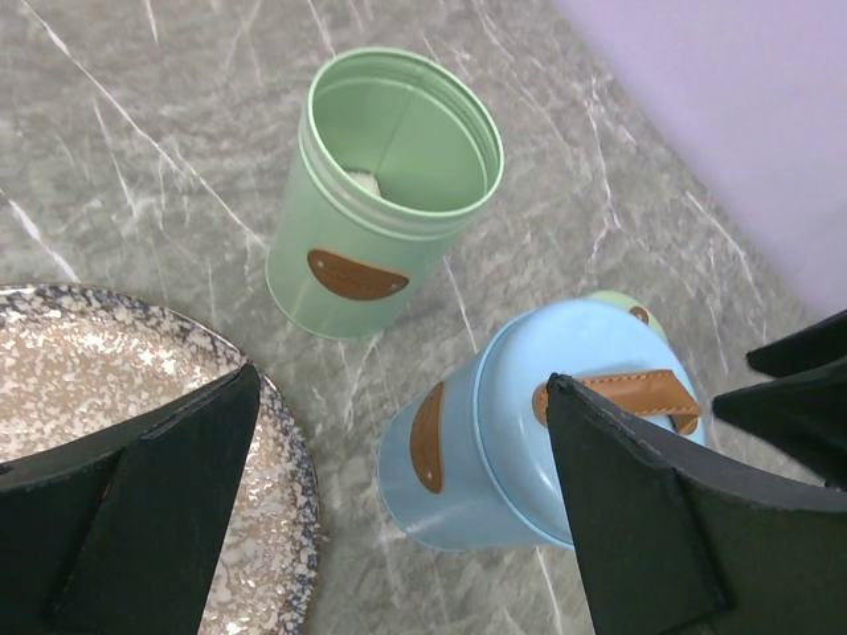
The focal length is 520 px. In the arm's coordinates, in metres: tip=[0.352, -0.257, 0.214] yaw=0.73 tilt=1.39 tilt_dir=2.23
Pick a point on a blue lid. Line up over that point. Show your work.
Blue lid: at (580, 338)
Going straight down, the gripper lands at: (295, 487)
Offset right in the picture ~ 0.089 m
Offset up in the picture ~ 0.044 m
Picture right, in the arm's axes = (cos(yaw), sin(yaw)) = (cos(0.73), sin(0.73)) = (0.745, 0.667)
Picture up, in the arm's axes = (-sin(yaw), cos(yaw)) = (-0.667, 0.745)
Move = offset right * picture right + offset up * picture up = 0.089 * (0.745, 0.667) + 0.044 * (-0.667, 0.745) = (0.037, 0.092) m
Goal = tip + move = (0.352, -0.257) + (0.037, 0.092) = (0.389, -0.165) m
Distance to move = sqrt(0.037**2 + 0.092**2) = 0.099 m
Lined up before the move (within 0.02 m)? 0.099 >= 0.02, so no
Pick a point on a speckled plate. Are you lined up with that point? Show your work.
Speckled plate: at (95, 357)
Going straight down, the gripper lands at: (295, 487)
Offset right in the picture ~ -0.121 m
Offset up in the picture ~ 0.063 m
Picture right, in the arm's axes = (cos(yaw), sin(yaw)) = (cos(0.73), sin(0.73)) = (0.745, 0.667)
Picture up, in the arm's axes = (-sin(yaw), cos(yaw)) = (-0.667, 0.745)
Move = offset right * picture right + offset up * picture up = -0.121 * (0.745, 0.667) + 0.063 * (-0.667, 0.745) = (-0.132, -0.034) m
Goal = tip + move = (0.352, -0.257) + (-0.132, -0.034) = (0.220, -0.291) m
Distance to move = sqrt((-0.132)**2 + (-0.034)**2) = 0.136 m
Lined up (within 0.02 m)? 0.136 >= 0.02, so no
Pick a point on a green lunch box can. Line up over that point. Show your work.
Green lunch box can: at (389, 118)
Going straight down, the gripper lands at: (295, 487)
Offset right in the picture ~ 0.014 m
Offset up in the picture ~ 0.201 m
Picture right, in the arm's axes = (cos(yaw), sin(yaw)) = (cos(0.73), sin(0.73)) = (0.745, 0.667)
Picture up, in the arm's axes = (-sin(yaw), cos(yaw)) = (-0.667, 0.745)
Move = offset right * picture right + offset up * picture up = 0.014 * (0.745, 0.667) + 0.201 * (-0.667, 0.745) = (-0.124, 0.159) m
Goal = tip + move = (0.352, -0.257) + (-0.124, 0.159) = (0.228, -0.098) m
Distance to move = sqrt((-0.124)**2 + 0.159**2) = 0.202 m
Lined up before the move (within 0.02 m)? 0.202 >= 0.02, so no
